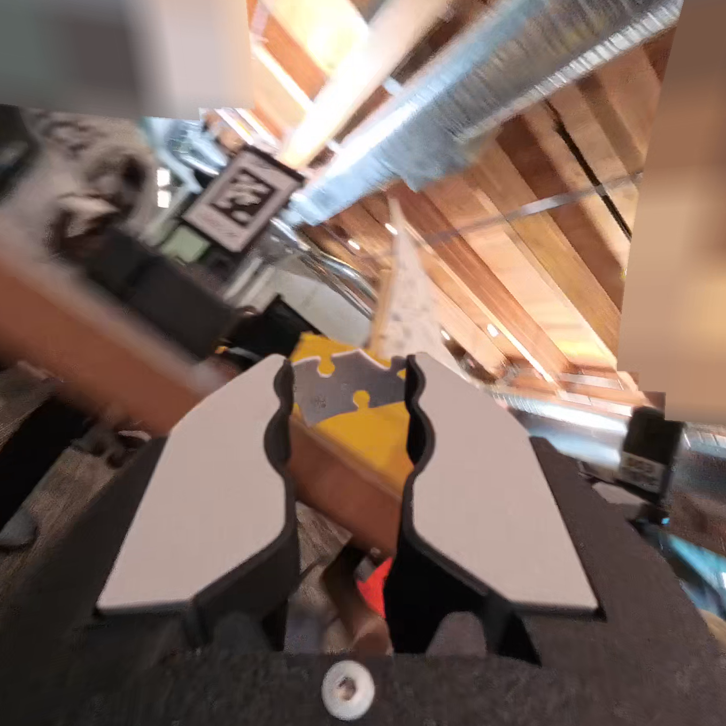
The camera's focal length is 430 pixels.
From where the picture was taken, the ribbed silver duct at [507, 61] is about 2.14m away.
The image puts the surface at [710, 460] at a depth of 4.50m.
From the lens, the surface at [46, 609] is about 0.06m away.
Checking the surface at [409, 244] against the surface at [554, 225], the one with less depth is the surface at [409, 244].
The ribbed silver duct at [507, 61] and the surface at [554, 225] sit about 2.15m from each other.
The estimated depth of the surface at [395, 268] from the camera is 0.79m.
Taking depth into account, the surface at [476, 410] and the surface at [46, 609] are 0.09m apart.
In camera coordinates, the surface at [185, 221] has a depth of 1.16m.
